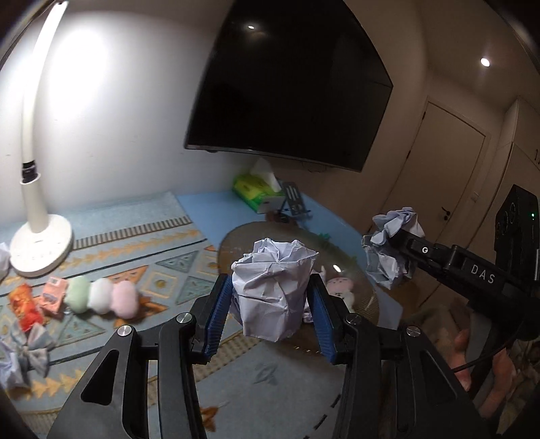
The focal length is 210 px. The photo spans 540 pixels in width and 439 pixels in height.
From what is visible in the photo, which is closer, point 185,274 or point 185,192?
point 185,274

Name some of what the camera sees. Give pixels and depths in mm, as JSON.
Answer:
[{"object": "round woven brown basket tray", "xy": [235, 239], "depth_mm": 314}, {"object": "patterned blue-and-orange woven mat", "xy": [162, 236], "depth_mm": 354}]

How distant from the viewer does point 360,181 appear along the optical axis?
126.5cm

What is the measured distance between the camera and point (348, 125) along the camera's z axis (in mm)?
637

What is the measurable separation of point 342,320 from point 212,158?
1.680 ft

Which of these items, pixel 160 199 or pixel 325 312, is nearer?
pixel 325 312

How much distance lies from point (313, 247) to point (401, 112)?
1497 millimetres

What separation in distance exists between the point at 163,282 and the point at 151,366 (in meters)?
0.133

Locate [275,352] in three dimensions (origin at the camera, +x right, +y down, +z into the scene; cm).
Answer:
(1.1, 17.1, 23.9)

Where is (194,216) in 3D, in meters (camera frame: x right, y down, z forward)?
(-0.162, -0.018, 0.441)

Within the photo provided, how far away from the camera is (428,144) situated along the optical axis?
167.3 cm

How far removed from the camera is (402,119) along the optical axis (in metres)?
1.238

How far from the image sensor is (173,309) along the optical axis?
244 millimetres

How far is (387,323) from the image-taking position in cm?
34.0

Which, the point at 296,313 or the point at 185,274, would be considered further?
the point at 185,274

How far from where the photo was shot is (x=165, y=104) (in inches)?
13.35

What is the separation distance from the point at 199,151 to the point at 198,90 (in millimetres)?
199

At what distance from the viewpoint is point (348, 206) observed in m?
1.369
